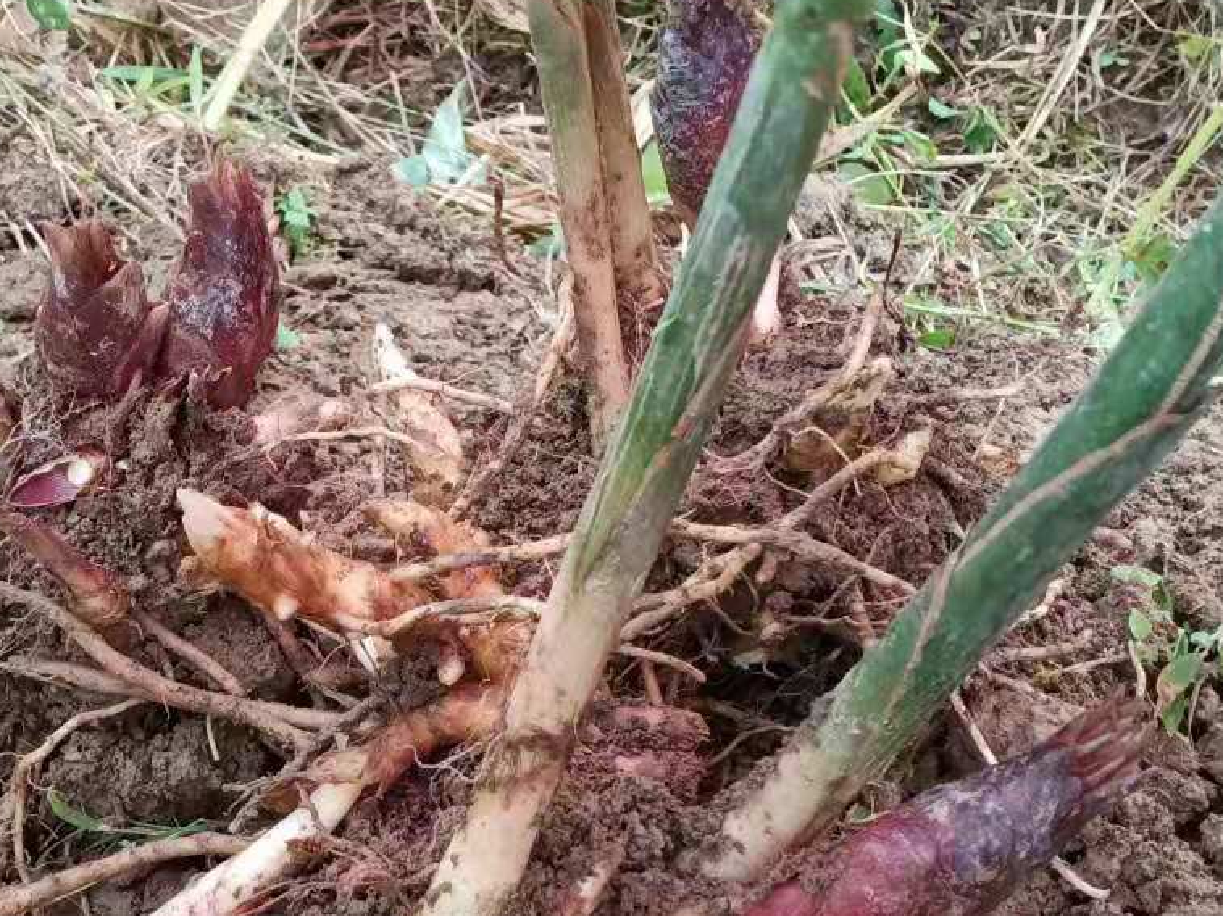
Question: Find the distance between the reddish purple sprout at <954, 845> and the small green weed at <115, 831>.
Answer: About 22.4 cm, straight-line.

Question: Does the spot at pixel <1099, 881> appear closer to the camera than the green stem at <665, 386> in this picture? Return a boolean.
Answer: False

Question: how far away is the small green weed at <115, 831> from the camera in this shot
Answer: About 62.7 cm.

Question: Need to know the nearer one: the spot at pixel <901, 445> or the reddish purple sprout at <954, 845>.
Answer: The reddish purple sprout at <954, 845> is nearer.

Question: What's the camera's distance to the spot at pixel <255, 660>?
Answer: The camera is 61.6 cm from the spot at pixel <255, 660>.

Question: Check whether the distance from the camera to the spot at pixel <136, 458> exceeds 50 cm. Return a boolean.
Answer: True

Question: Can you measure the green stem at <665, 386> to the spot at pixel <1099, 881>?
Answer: Approximately 23.0 cm.

